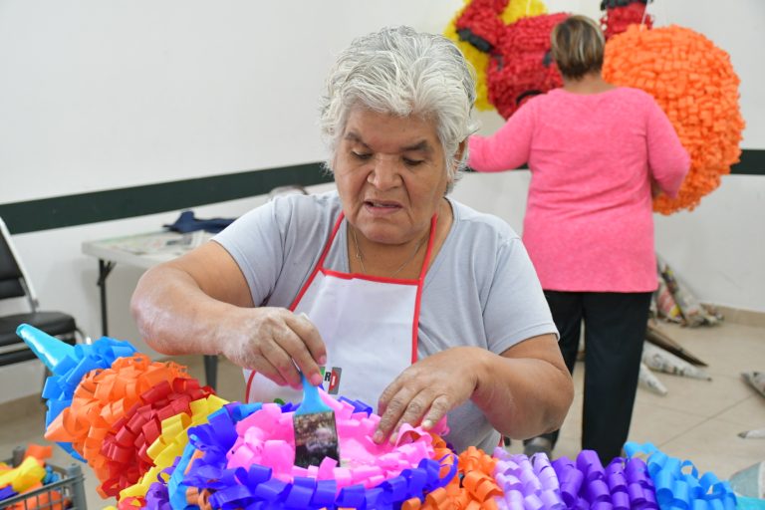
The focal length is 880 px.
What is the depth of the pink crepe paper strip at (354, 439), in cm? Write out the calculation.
Edges: (236, 429), (434, 450)
True size ≈ 25.2 cm
Size in pixels = √((434 − 236)² + (450 − 429)²) = 199 px
Depth = focal length × true size / size in pixels = 880 × 25.2 / 199 = 111.4 cm
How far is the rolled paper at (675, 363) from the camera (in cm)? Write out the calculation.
Edges: (643, 347), (709, 380)
True size ≈ 39.9 cm
Size in pixels = √((709 − 643)² + (380 − 347)²) = 74 px
Depth = focal length × true size / size in pixels = 880 × 39.9 / 74 = 474.5 cm
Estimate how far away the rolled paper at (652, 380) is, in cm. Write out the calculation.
Edges: (639, 366), (666, 394)
True size ≈ 19.7 cm
Size in pixels = √((666 − 639)² + (394 − 366)²) = 39 px
Depth = focal length × true size / size in pixels = 880 × 19.7 / 39 = 444.5 cm
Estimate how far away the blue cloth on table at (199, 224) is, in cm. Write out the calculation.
Edges: (164, 225), (230, 224)
True size ≈ 32.0 cm
Size in pixels = √((230 − 164)² + (225 − 224)²) = 66 px
Depth = focal length × true size / size in pixels = 880 × 32.0 / 66 = 426.7 cm
